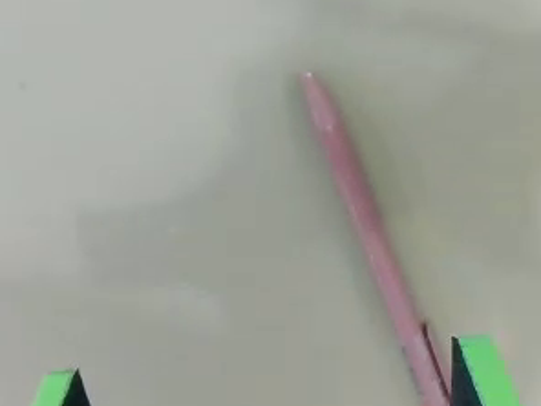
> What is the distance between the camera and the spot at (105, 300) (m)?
0.239 meters.
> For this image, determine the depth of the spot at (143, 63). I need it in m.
0.215 meters.
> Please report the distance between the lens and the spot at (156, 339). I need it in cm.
24.2 centimeters.
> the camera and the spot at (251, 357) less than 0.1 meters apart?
No.
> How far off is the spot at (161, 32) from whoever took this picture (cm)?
21.1 centimeters.
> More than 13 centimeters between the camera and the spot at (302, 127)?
Yes.
